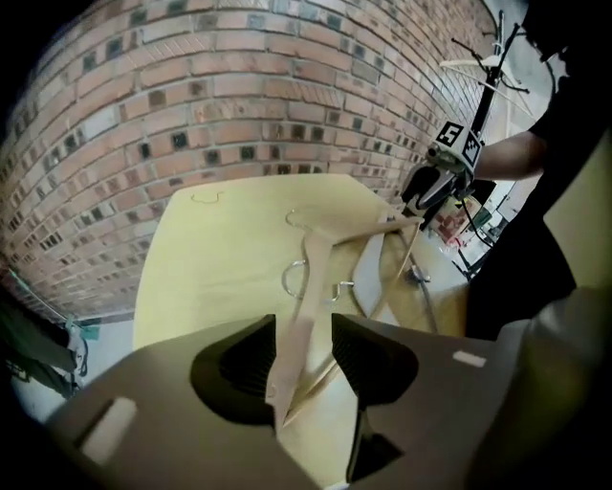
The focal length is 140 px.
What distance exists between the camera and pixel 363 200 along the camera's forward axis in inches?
15.60

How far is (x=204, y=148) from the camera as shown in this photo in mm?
294

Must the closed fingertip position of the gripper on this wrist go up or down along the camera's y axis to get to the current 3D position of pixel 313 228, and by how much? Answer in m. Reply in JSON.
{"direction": "up", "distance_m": 0.084}

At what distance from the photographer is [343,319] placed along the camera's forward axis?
3.29 inches

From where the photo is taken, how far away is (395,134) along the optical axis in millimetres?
475

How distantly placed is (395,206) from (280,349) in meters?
1.091

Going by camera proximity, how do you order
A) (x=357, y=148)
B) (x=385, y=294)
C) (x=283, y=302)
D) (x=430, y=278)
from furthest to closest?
(x=357, y=148), (x=430, y=278), (x=385, y=294), (x=283, y=302)

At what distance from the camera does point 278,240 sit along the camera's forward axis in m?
0.242

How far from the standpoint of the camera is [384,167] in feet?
1.971

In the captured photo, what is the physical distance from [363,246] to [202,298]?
0.268 metres

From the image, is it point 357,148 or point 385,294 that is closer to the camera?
point 385,294

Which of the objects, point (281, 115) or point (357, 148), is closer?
point (281, 115)

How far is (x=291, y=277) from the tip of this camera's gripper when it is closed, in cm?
9.1

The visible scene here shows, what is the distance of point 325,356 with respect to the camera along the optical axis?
0.436 ft

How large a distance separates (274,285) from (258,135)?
39.3 centimetres

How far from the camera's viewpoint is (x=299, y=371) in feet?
0.393

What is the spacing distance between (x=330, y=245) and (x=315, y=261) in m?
0.048

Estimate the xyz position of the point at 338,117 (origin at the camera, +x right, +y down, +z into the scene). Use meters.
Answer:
(0.106, -0.404, 0.365)

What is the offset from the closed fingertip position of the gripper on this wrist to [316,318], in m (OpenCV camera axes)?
(0.006, 0.035, 0.052)

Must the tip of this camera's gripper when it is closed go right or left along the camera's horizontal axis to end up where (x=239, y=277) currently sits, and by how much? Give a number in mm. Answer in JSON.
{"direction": "left", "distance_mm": 97}

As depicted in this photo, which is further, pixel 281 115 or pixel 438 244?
pixel 438 244

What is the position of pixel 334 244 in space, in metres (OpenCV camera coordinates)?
(0.052, 0.000, 0.250)

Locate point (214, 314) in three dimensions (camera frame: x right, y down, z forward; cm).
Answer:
(-10.7, 8.4, 14.6)

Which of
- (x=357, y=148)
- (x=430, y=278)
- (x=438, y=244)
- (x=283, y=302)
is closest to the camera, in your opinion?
(x=283, y=302)

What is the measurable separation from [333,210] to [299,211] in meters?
0.082

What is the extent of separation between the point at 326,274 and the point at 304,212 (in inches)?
6.04

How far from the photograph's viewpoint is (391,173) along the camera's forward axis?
25.53 inches
